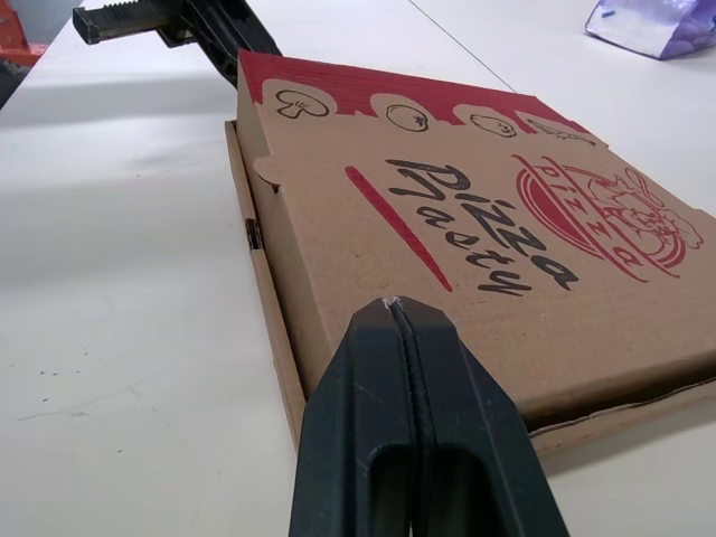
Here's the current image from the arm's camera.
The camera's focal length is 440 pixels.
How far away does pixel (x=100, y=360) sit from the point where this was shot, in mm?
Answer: 163 mm
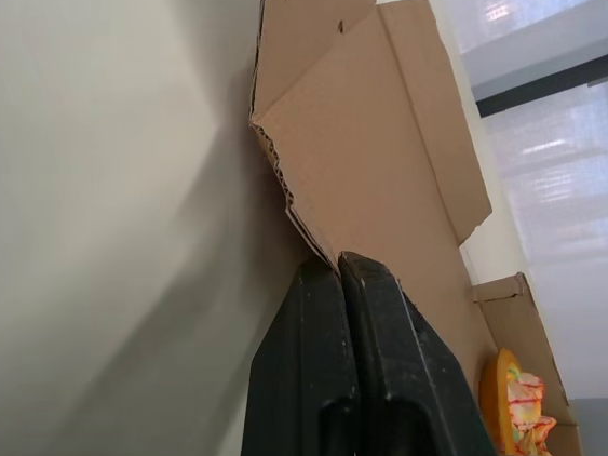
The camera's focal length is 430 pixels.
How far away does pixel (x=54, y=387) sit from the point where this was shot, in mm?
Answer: 67 mm
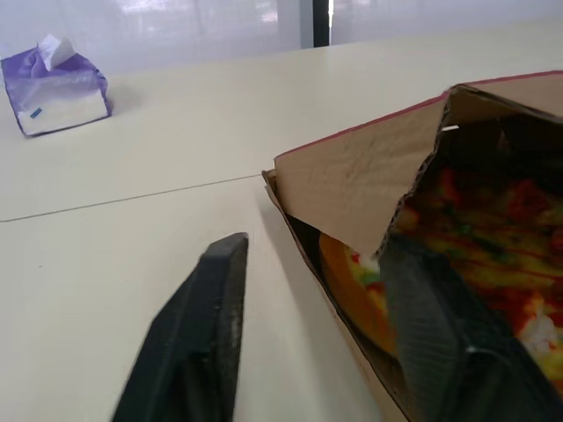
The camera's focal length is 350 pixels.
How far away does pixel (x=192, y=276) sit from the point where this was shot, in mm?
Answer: 72 mm
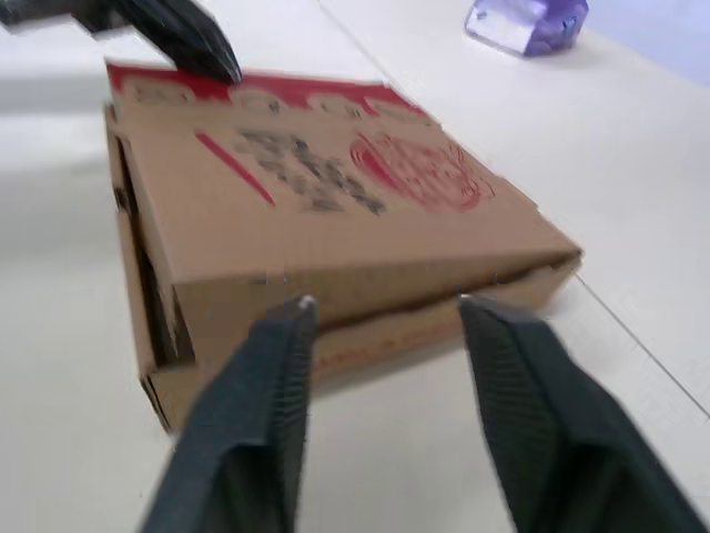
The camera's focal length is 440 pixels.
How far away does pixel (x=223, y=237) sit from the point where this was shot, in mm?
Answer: 143 mm
